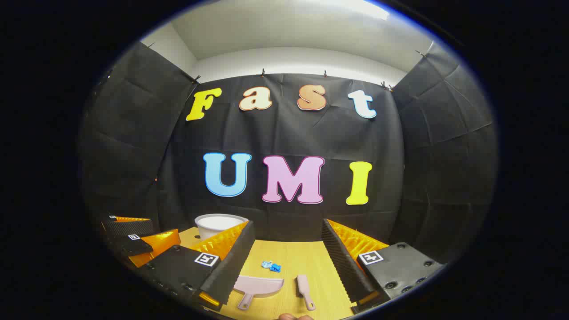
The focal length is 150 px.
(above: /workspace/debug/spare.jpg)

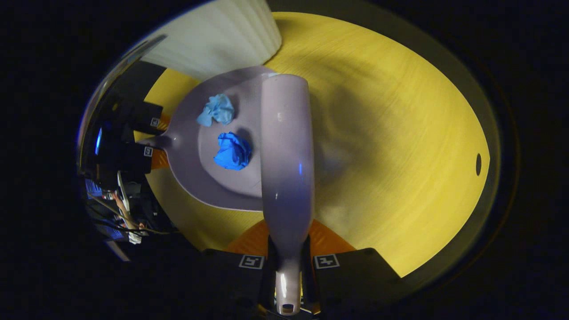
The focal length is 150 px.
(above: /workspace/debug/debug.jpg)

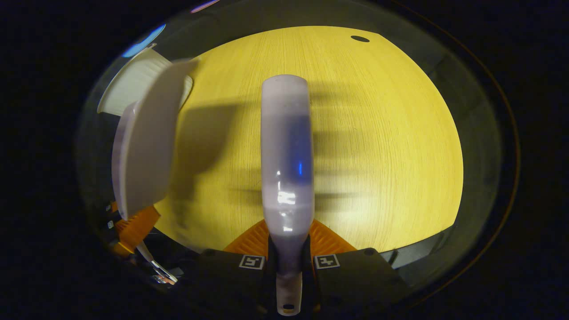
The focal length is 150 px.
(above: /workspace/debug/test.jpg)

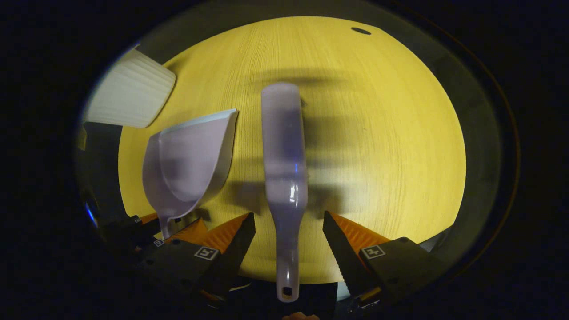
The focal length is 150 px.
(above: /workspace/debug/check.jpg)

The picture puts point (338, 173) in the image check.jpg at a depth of 152 mm.
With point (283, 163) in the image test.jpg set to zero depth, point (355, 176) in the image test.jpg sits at 93 mm.
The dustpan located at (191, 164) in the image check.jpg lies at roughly 183 mm from the camera.
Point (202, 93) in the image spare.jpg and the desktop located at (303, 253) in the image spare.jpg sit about 1399 mm from each other.
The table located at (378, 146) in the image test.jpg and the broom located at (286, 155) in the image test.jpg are 172 mm apart.
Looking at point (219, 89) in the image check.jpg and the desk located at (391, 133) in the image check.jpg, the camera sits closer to the desk located at (391, 133) in the image check.jpg.
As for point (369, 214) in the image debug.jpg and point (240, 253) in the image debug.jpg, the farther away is point (369, 214) in the image debug.jpg.
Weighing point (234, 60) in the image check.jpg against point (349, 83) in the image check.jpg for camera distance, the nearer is point (349, 83) in the image check.jpg.
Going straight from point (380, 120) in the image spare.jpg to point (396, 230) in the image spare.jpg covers 955 mm.
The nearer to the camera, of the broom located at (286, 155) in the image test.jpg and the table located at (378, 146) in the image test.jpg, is the broom.
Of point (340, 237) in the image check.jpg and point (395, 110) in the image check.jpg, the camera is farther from point (395, 110) in the image check.jpg.
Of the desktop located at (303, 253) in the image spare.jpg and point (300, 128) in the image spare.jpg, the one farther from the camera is point (300, 128) in the image spare.jpg.
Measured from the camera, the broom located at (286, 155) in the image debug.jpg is 98 mm away.
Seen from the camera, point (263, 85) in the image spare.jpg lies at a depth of 870 mm.
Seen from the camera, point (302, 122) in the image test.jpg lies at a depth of 102 mm.
